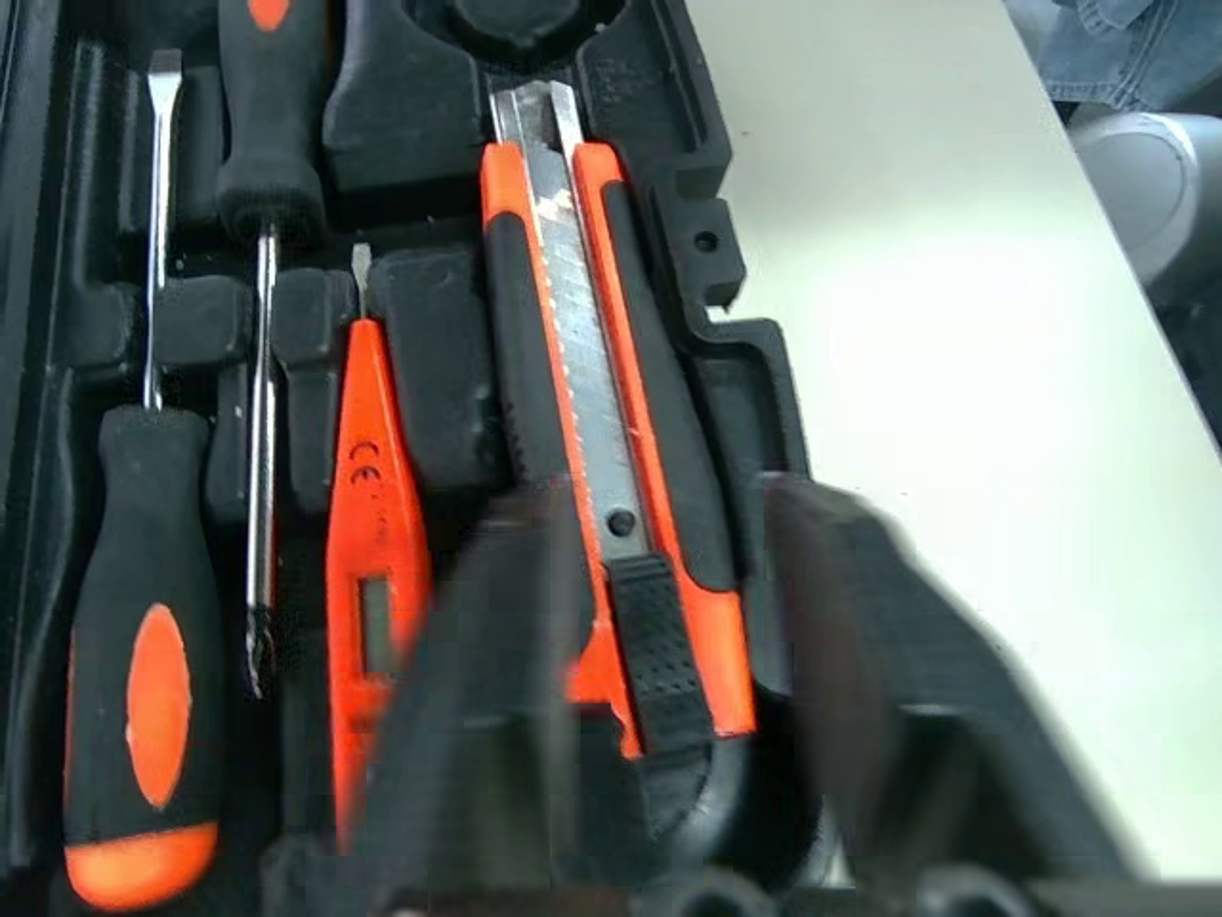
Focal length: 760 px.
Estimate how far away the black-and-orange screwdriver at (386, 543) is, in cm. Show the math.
Actual size ≈ 1.7 cm
Endpoints: (327, 543), (426, 543)
Size in pixels = 426 - 327 = 99 px
Distance = focal length · actual size / size in pixels = 760 · 1.7 / 99 = 13.1 cm
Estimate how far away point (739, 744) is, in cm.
12.2
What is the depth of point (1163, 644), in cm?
15.4
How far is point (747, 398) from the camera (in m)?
0.143
